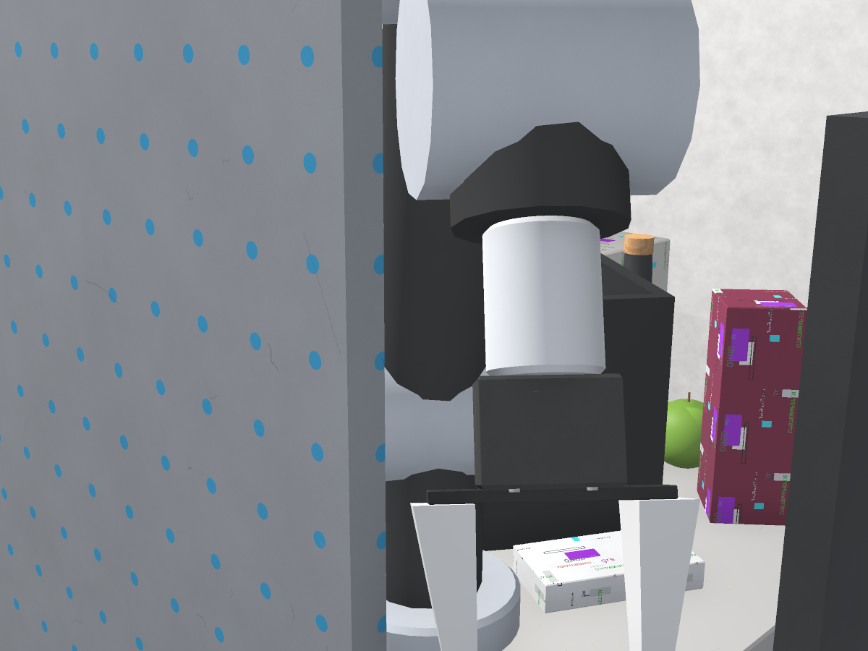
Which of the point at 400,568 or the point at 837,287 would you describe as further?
the point at 400,568

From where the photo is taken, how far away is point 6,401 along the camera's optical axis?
648 millimetres

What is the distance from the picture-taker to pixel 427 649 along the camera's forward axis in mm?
728

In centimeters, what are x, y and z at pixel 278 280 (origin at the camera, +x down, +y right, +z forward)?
(-1.8, -6.4, 43.2)

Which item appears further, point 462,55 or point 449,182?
point 449,182

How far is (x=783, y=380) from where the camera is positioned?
3.043 feet

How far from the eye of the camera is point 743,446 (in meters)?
0.95

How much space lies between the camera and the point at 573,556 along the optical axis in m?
0.85

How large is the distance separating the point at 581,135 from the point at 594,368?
3.95 inches

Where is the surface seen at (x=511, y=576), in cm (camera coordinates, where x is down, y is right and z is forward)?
(19.0, 5.9, 79.8)

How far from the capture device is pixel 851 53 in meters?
3.16

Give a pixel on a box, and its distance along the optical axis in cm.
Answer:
(750, 405), 93.6 cm

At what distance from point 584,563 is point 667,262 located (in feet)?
6.34

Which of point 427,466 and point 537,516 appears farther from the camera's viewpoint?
point 537,516

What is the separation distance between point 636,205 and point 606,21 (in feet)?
10.60

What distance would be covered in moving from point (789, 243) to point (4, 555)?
3.06 metres

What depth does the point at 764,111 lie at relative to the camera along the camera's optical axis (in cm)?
332.6

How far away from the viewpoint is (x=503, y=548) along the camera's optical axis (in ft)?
3.00
